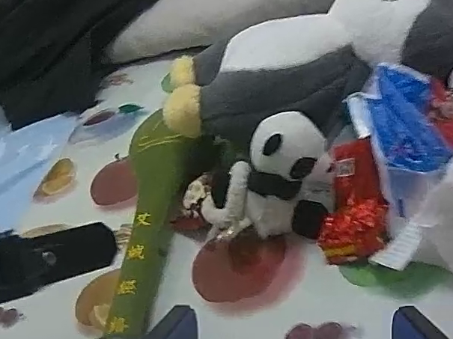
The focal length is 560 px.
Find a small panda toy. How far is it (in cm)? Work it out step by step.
Position in the image: (257, 193)
Opposite edges: (264, 237), (267, 118)
Apparent size = √((267 − 264)² + (237 − 118)²) = 119 px
Physical size ≈ 9.7 cm
Distance = focal length × physical size / apparent size = 560 × 9.7 / 119 = 45.6 cm
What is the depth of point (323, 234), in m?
0.428
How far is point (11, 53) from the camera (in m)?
0.804
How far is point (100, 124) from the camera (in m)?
0.737
